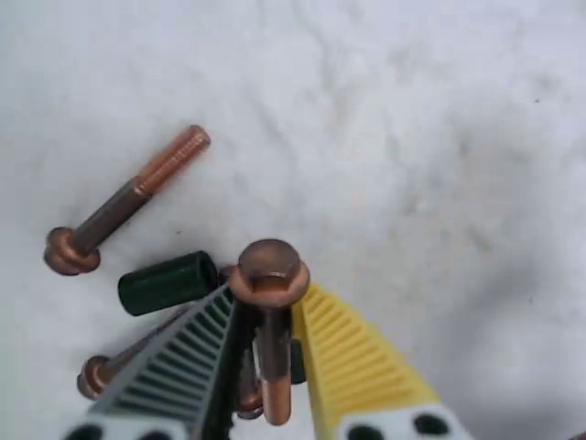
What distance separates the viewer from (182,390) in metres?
0.086

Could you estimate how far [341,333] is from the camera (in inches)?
4.14

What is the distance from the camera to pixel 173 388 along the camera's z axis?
0.087m

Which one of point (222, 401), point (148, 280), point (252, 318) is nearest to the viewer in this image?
point (222, 401)

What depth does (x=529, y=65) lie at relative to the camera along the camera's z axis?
5.08 inches

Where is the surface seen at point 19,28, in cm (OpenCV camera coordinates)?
(-8.6, -6.1, 12.9)

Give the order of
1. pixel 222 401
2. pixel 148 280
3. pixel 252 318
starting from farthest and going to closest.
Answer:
pixel 148 280
pixel 252 318
pixel 222 401

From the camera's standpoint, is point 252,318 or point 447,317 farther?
point 447,317

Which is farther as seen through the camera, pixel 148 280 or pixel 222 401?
pixel 148 280

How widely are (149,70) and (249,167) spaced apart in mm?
44

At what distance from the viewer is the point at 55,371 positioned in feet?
0.643

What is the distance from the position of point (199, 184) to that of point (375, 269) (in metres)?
0.077

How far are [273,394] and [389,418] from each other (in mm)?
75

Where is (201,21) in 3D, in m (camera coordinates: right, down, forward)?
(-0.028, -0.061, 0.126)

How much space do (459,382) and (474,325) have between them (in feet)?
0.112

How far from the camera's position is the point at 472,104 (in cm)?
13.5

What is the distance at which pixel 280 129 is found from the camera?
141 millimetres

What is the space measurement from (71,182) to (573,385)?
0.234 metres

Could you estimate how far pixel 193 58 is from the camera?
0.131 m

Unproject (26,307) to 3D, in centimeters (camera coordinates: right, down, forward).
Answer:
(-11.6, 3.7, 17.9)

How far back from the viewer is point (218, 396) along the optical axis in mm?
87

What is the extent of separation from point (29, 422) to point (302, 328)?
187 millimetres
